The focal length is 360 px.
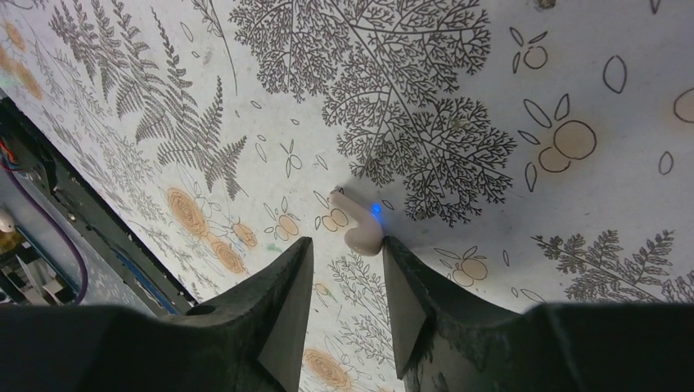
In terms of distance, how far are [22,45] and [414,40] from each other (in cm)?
29.3

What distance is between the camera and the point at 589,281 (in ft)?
0.37

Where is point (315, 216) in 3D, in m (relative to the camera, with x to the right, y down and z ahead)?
(-0.016, 0.008, 0.169)

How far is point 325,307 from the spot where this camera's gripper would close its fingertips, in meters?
0.07

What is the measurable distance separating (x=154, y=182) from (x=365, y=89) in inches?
7.50

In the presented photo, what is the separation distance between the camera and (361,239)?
0.16 meters

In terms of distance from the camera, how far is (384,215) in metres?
0.14

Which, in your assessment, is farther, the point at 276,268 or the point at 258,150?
the point at 258,150

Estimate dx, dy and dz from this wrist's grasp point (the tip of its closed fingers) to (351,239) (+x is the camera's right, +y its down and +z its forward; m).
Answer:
(0.001, 0.000, 0.011)

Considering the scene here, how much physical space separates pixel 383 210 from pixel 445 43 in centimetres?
6.7

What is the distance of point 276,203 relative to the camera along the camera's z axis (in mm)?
180

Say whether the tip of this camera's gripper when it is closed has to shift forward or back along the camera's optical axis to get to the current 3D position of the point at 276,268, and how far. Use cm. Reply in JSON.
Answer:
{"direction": "back", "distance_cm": 4.6}

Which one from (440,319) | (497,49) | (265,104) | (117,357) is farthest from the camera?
(265,104)

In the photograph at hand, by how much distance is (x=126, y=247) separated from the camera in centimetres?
35.6

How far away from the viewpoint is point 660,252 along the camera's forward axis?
9.7 centimetres

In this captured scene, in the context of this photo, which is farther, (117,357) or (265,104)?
(265,104)

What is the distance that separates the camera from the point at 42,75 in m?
0.26

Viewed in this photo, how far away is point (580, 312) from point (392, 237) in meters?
0.11

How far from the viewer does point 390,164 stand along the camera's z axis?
0.428 feet

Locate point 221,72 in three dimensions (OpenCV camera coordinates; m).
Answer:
(-0.056, -0.055, 0.153)

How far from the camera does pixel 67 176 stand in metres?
0.34

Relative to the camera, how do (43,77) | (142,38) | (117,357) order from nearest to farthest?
(117,357), (142,38), (43,77)

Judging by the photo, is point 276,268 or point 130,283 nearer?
point 276,268

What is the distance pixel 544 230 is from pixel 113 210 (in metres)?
0.35

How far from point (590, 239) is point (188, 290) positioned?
31.8 cm

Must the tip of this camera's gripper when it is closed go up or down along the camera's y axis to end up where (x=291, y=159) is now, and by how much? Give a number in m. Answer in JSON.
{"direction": "up", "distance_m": 0.036}

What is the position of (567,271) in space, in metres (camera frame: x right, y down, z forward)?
(0.071, 0.023, 0.114)
